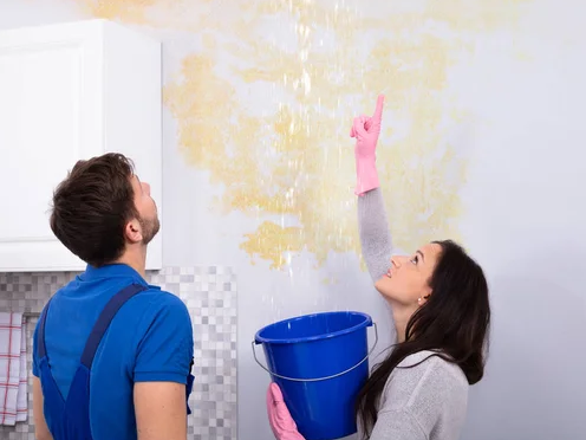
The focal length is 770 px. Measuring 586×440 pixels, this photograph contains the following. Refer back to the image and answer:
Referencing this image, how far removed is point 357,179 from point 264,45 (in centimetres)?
54

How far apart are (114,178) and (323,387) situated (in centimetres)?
69

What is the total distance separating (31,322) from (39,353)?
1.05m

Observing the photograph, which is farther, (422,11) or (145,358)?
(422,11)

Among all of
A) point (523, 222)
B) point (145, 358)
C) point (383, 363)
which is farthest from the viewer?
point (523, 222)

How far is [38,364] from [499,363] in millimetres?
1222

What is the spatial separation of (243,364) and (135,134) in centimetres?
77

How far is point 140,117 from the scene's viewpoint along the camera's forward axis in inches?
91.5

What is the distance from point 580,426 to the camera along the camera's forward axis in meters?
2.07

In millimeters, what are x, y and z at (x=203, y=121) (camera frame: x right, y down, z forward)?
(-281, -310, 2413)

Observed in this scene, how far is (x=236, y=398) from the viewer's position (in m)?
2.35

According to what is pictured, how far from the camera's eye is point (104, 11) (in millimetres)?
2522

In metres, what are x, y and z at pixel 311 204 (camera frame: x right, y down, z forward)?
(0.05, -0.05, 2.31)

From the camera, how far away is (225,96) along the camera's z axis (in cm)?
240

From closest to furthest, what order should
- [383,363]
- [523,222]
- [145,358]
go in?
[145,358] < [383,363] < [523,222]

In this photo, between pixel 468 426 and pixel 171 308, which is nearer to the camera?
pixel 171 308

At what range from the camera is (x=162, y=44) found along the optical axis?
2.47 metres

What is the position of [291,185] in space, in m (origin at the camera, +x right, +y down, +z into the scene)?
(-0.01, -0.11, 2.32)

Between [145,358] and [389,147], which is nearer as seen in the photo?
[145,358]

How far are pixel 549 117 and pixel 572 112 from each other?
59mm

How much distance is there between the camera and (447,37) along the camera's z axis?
2.20 meters

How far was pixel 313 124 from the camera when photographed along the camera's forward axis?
2312mm

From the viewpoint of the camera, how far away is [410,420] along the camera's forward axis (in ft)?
5.32
